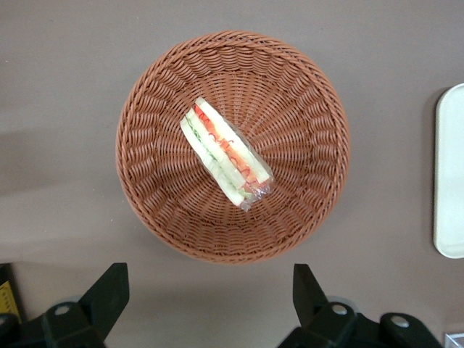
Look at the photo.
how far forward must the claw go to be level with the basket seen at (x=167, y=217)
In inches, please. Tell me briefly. Around 8.7 in forward.
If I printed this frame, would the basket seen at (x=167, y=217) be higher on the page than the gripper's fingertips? Yes.
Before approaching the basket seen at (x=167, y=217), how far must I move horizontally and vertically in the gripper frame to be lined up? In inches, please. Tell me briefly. It's 3.1 in left and 1.6 in down.
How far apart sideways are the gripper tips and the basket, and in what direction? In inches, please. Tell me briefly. From here, 3.1 in left.
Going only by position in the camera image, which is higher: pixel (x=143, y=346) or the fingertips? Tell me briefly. The fingertips are higher in the camera image.
